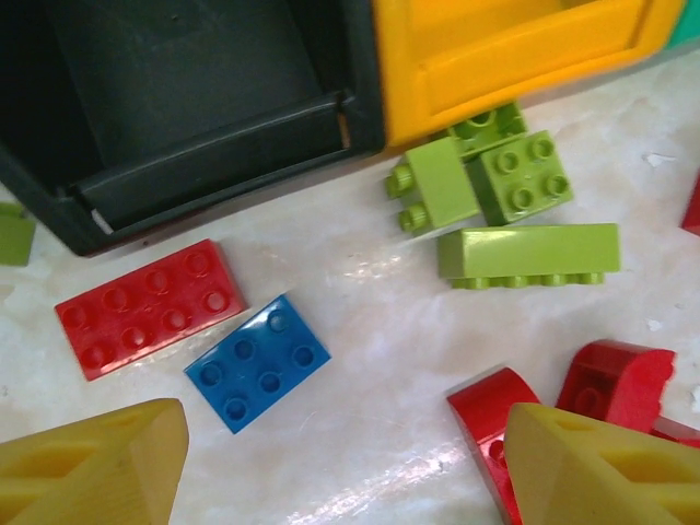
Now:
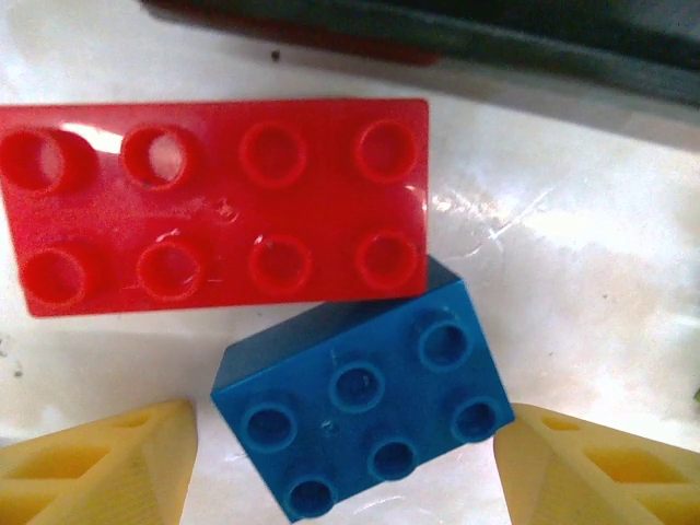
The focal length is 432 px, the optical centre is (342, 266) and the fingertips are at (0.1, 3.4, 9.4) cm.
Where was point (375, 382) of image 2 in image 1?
[251, 345]
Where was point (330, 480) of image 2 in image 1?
[244, 399]
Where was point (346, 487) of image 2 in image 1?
[252, 402]
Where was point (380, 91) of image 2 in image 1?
[195, 233]
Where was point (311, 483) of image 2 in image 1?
[235, 402]
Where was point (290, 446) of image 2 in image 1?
[221, 384]
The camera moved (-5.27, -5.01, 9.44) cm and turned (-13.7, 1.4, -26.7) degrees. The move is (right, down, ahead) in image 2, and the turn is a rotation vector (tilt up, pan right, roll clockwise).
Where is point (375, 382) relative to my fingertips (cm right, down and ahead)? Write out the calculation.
Match in image 1: (251, 345)
Lens distortion: small
Without the rotation = (251, 345) rotated by (13.7, -1.4, 26.7) degrees = (238, 193)
Shift in y = 193 − 382 = -189 px
Pixels from centre = 193 − 266 = -73 px
Depth = (focal length × move down − pixels from centre × move ahead) ÷ shift = (432 × (-5.01) − (-73) × 9.44) ÷ (-189) = (-2164.32 − (-689.12)) ÷ (-189) = -1475.2 ÷ (-189) = 7.8 cm
Right of the camera = (x − centre x) × depth ÷ focal length = (375 − 342) × 7.8 ÷ 432 = 0.6 cm
Down from the camera = (y − centre y) × depth ÷ focal length = (382 − 266) × 7.8 ÷ 432 = 2.1 cm
Offset = (right, down, depth) − fingertips = (0.6, 2.1, 7.8) − (0.1, 3.4, 9.4) = (0.5, -1.3, -1.6) cm
If I closed now, would that point be between the fingertips? no
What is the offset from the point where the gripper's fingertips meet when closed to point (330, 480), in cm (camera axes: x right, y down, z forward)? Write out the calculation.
Match in image 1: (244, 399)
Lens distortion: small
Without the rotation = (244, 399) rotated by (13.7, -1.4, 26.7) degrees = (211, 237)
Shift in y = 237 − 480 = -243 px
Pixels from centre = 237 − 266 = -29 px
Depth = (focal length × move down − pixels from centre × move ahead) ÷ shift = (432 × (-5.01) − (-29) × 9.44) ÷ (-243) = (-2164.32 − (-273.76)) ÷ (-243) = -1890.56 ÷ (-243) = 7.8 cm
Right of the camera = (x − centre x) × depth ÷ focal length = (330 − 342) × 7.8 ÷ 432 = -0.2 cm
Down from the camera = (y − centre y) × depth ÷ focal length = (480 − 266) × 7.8 ÷ 432 = 3.9 cm
Offset = (right, down, depth) − fingertips = (-0.2, 3.9, 7.8) − (0.1, 3.4, 9.4) = (-0.3, 0.5, -1.6) cm
If I closed now, would that point be between the fingertips? yes
